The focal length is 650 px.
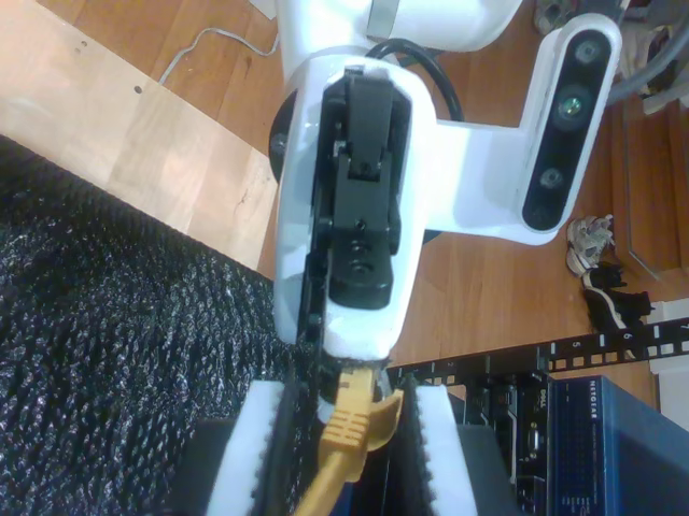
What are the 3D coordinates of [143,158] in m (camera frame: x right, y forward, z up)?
(-0.197, 0.623, 0.092)

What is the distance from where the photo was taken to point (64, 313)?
0.45 meters

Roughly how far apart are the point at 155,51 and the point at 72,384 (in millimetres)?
1317

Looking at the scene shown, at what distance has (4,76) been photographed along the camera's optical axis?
535 mm

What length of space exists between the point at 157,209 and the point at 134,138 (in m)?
0.07

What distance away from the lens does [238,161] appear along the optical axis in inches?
27.76

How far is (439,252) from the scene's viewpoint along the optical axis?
210.1 centimetres

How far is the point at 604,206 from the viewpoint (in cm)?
294.8

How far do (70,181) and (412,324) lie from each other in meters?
1.53

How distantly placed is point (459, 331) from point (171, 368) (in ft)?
5.45

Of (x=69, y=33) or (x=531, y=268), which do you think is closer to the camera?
(x=69, y=33)

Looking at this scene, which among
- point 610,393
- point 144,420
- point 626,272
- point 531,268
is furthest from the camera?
point 626,272

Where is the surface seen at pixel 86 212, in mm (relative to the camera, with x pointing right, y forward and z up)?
(-190, 471, 31)

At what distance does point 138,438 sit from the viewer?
46.8 cm

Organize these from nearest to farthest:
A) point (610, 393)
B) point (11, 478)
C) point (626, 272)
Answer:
point (11, 478), point (610, 393), point (626, 272)

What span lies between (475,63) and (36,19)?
2.21m

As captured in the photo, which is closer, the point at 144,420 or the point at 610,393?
the point at 144,420

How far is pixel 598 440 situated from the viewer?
1.651 ft

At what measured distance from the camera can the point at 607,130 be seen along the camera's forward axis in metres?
3.23

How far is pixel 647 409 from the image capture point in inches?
22.08

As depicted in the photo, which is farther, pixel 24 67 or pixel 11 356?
pixel 24 67

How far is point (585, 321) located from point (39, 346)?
8.435 ft

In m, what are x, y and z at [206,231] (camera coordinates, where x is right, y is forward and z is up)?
(-0.147, 0.658, 0.024)
